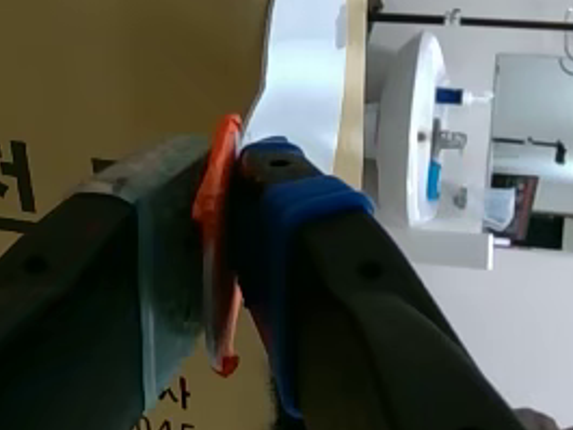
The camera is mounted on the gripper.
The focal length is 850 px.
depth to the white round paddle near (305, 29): 15 cm
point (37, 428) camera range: 8 cm
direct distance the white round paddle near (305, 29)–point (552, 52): 263 cm
